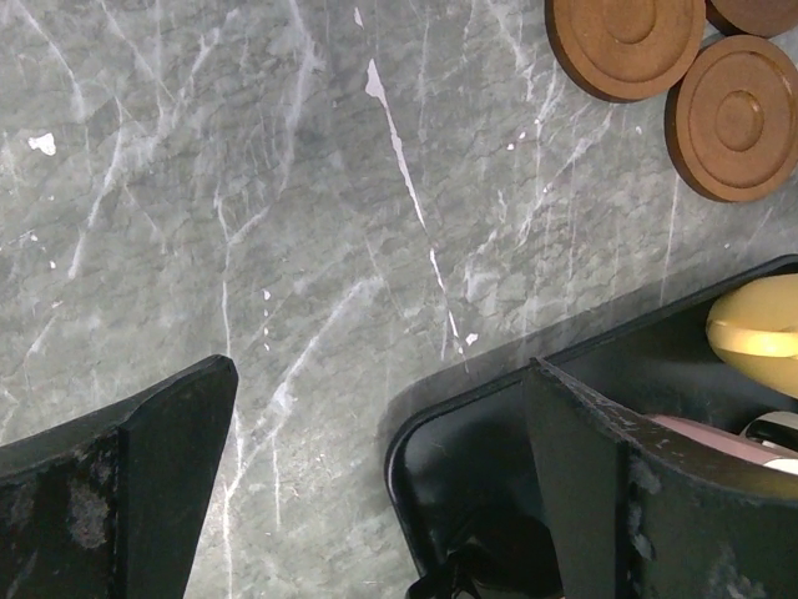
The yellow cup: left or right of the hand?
I'd say right.
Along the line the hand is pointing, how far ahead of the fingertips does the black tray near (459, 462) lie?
59 mm in the pointing direction.
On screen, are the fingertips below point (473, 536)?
No.
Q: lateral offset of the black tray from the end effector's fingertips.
It's 45 mm right.
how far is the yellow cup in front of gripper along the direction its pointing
Around 99 mm forward.
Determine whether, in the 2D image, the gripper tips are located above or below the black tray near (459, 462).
In the 2D image, the gripper tips are above the black tray near (459, 462).
